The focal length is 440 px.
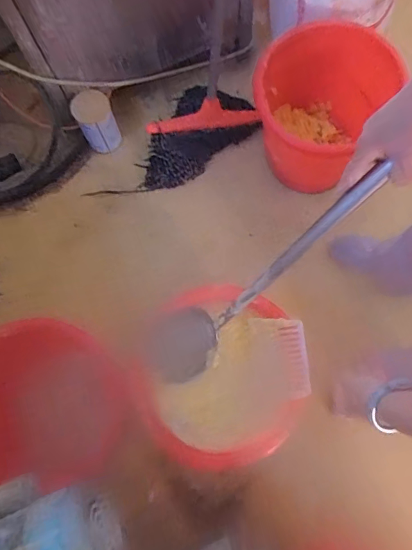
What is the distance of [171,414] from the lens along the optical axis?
86.9cm

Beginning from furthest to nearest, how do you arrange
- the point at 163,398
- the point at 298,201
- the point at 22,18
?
the point at 298,201
the point at 22,18
the point at 163,398

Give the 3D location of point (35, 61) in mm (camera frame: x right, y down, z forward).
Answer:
(-396, -496, 1069)

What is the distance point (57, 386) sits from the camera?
91.9cm

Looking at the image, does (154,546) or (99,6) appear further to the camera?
(99,6)

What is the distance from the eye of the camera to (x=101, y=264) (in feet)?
4.020

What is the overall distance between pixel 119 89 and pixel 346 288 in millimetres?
788

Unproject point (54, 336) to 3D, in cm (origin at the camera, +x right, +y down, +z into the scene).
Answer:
(-30.5, 12.5, 89.8)

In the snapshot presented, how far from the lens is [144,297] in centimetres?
121.0

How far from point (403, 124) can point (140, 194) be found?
2.939 ft

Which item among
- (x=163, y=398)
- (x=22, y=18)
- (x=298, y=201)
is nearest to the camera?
(x=163, y=398)

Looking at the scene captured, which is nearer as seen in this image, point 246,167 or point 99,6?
point 99,6

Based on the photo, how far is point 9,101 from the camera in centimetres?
132.8

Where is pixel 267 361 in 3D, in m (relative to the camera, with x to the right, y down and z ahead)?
(0.117, 0.166, 0.830)

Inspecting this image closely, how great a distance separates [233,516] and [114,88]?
1.106 m

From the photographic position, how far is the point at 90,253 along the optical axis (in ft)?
4.027

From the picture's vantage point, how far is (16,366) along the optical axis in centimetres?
89.0

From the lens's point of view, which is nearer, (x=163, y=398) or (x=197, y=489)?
(x=163, y=398)

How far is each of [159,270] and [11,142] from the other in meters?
0.551

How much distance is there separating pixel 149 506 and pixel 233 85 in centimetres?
112.6

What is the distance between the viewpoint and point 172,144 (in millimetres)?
1171

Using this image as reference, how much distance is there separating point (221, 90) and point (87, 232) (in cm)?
56.0

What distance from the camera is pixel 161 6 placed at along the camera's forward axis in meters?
1.084
